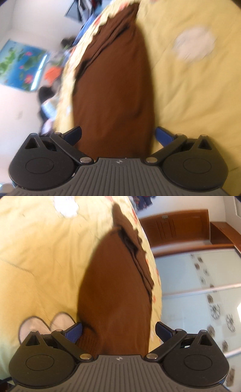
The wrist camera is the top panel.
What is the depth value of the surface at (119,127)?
20.7 cm.

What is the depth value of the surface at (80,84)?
47.7 cm.

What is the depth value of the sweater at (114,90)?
25.4 cm.

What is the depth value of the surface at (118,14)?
35.9 cm.

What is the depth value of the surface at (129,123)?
19.1 cm.

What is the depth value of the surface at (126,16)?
29.1 cm.

